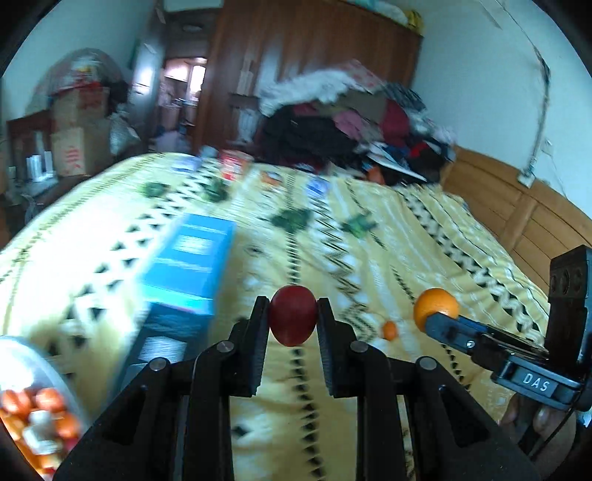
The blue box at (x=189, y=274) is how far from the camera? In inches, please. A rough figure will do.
9 inches

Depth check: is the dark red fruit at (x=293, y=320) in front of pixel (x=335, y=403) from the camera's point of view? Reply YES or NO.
YES

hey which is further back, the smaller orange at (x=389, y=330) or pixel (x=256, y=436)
The smaller orange at (x=389, y=330)

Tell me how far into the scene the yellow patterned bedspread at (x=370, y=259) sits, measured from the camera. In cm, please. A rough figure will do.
62 centimetres

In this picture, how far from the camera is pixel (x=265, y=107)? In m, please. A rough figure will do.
1.30 metres

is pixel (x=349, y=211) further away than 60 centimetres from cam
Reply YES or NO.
YES

